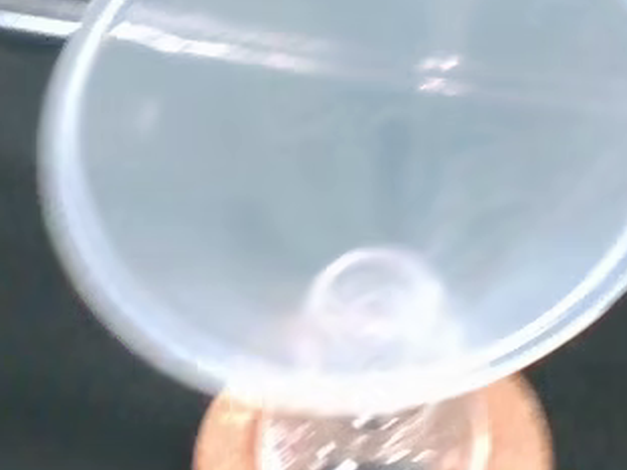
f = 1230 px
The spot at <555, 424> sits 311 millimetres from the camera.
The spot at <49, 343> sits 331 millimetres from the camera.
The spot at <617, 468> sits 304 millimetres from the camera.
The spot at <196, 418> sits 315 millimetres from the camera.
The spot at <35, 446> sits 311 millimetres from the camera.
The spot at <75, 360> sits 327 millimetres from the camera.
